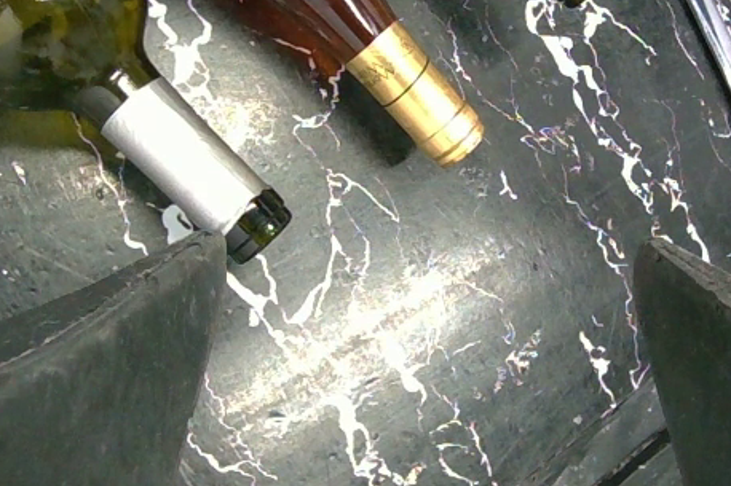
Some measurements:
If the arm swaps the places of the green bottle near (29, 15) and the gold-capped dark bottle near (412, 94), which way does the green bottle near (29, 15) travel in the image, right or left?
(a) left
(b) right
(b) right
For someone standing behind the camera and looking the same way, is the green bottle near (29, 15) to their right or left?
(a) left
(b) right
(a) left
